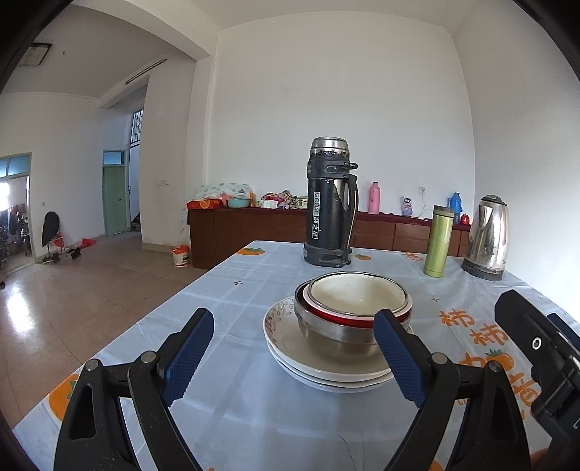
Any black thermos in view? Yes or no? yes
Point to a green flask. (439, 241)
